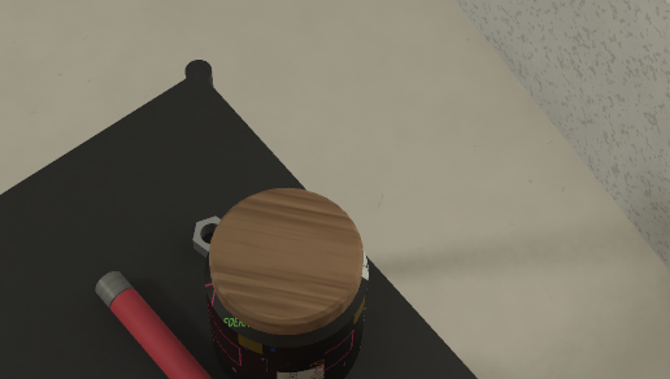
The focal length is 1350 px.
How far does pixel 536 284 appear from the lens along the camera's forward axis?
1.058 meters

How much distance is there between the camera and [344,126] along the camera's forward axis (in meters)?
1.128

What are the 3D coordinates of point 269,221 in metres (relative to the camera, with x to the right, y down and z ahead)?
(-0.031, 0.015, 0.637)

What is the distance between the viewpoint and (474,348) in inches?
40.52

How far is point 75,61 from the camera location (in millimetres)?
1155

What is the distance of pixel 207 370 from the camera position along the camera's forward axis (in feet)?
2.299

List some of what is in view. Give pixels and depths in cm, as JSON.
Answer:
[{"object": "marker", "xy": [187, 374], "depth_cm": 68.1}, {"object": "jar", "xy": [286, 293], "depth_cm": 61.8}]

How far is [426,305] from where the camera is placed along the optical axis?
1046 millimetres

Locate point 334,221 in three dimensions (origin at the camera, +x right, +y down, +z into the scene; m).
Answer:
(0.000, 0.015, 0.638)

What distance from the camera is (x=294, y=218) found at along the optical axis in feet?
2.094

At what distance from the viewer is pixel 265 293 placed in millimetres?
618
